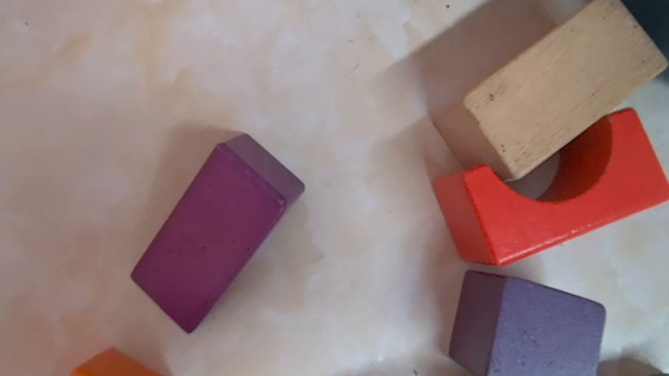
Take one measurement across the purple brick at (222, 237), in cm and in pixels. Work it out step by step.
Physical size ≈ 2.9 cm
Edges: (178, 203), (250, 258)
Size in pixels = √((250 − 178)² + (258 − 203)²) = 91 px
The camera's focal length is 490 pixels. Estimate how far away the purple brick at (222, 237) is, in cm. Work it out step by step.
Distance from the camera = focal length × physical size / size in pixels = 490 × 2.9 / 91 = 15.6 cm
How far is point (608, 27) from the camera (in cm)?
15.0
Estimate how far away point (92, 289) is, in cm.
17.3
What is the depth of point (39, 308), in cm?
17.2
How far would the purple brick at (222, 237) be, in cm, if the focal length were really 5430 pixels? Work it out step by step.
Distance from the camera = focal length × physical size / size in pixels = 5430 × 2.9 / 91 = 173.0 cm
